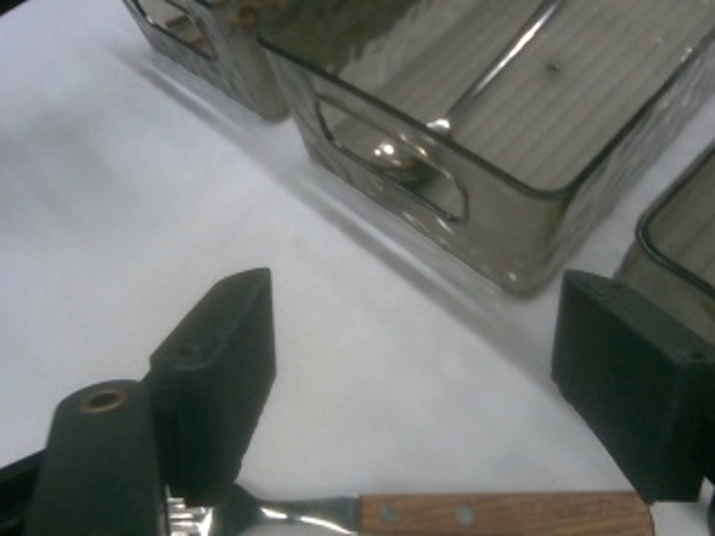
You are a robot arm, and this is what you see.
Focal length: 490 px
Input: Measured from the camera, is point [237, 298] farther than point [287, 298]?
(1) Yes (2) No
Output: 2
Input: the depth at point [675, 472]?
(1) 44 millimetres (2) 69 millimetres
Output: 2
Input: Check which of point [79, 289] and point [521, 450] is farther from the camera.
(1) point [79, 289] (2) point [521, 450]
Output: 1
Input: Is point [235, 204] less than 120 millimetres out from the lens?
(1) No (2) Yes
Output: 1
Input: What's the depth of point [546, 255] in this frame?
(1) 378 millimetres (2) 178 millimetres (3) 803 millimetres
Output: 2
